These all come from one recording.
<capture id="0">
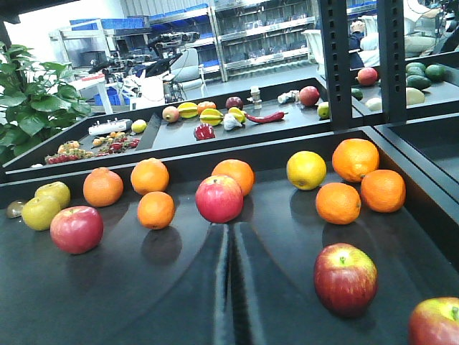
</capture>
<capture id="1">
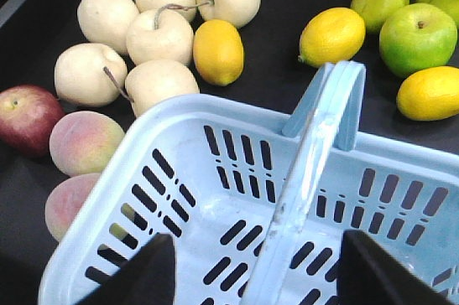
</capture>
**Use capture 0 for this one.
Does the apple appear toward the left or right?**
right

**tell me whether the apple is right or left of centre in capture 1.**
left

